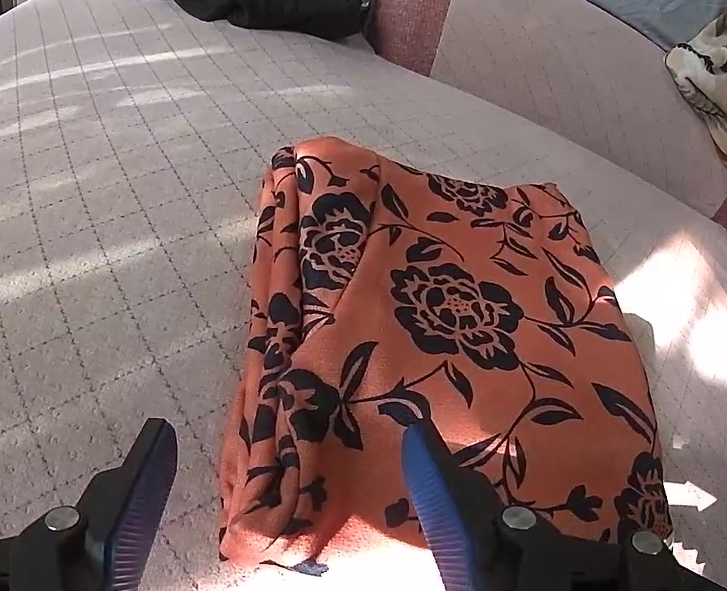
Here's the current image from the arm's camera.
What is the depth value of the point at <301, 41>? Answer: About 51.5 centimetres.
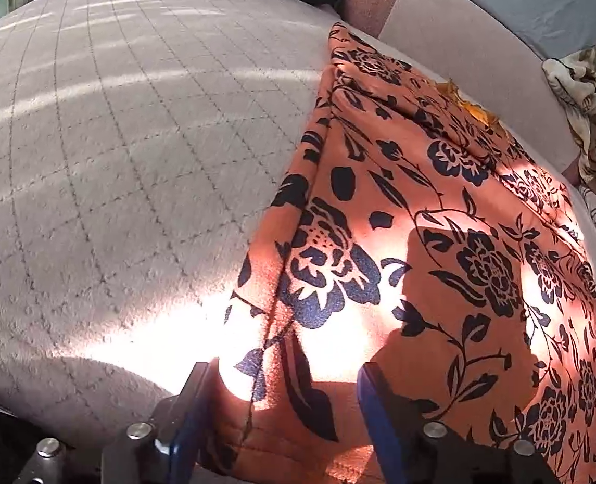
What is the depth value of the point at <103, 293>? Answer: About 10.7 centimetres.
